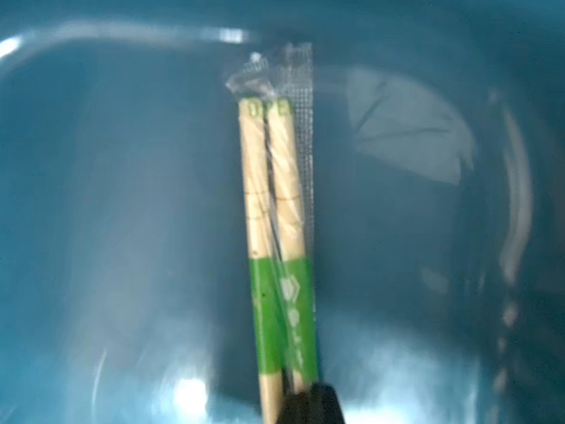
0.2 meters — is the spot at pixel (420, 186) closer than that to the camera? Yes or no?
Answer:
yes
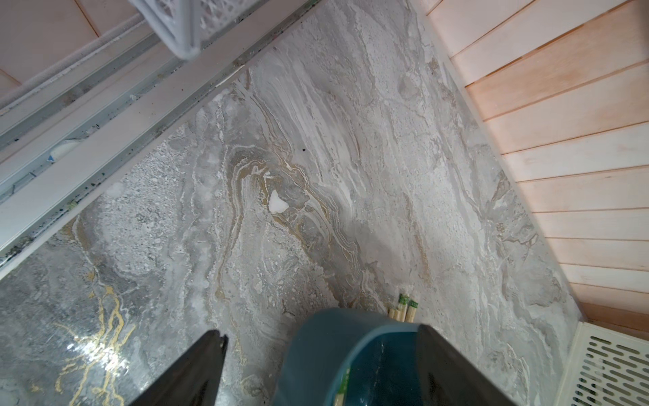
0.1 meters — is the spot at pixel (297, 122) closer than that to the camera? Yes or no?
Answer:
no
